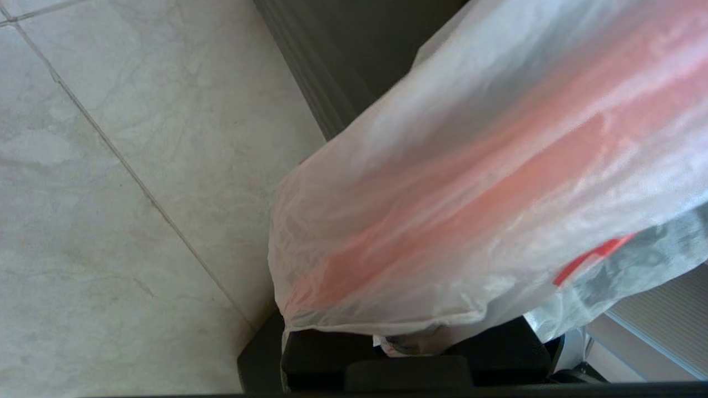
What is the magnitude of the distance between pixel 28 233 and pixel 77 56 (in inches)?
6.83

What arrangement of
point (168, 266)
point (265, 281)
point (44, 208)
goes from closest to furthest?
point (44, 208) → point (168, 266) → point (265, 281)

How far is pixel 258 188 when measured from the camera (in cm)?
42.6

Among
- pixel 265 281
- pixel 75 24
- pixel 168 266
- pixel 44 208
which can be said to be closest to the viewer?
pixel 75 24

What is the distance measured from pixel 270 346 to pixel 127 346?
0.567ft

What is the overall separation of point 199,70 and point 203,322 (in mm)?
323

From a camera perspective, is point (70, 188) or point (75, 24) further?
point (70, 188)

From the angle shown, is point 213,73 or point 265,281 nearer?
point 213,73

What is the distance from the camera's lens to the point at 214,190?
15.72 inches

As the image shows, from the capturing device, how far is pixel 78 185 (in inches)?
13.22

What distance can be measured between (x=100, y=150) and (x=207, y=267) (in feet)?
0.583

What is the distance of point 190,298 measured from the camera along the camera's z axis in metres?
0.452

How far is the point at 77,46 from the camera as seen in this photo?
289 mm

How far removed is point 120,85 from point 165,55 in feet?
0.151

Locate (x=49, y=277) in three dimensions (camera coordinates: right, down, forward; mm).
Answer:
(-307, 79, 362)

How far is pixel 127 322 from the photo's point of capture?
0.425 meters

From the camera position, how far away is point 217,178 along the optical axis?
39.4 centimetres

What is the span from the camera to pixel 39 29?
0.274 metres

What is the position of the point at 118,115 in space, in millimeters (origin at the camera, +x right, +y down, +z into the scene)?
(-211, -75, 323)

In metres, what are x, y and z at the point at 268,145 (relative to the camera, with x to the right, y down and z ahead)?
(-0.097, -0.060, 0.409)

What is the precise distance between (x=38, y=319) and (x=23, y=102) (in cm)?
23.1

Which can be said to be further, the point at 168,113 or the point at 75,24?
the point at 168,113

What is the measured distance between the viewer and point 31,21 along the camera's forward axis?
0.270 m
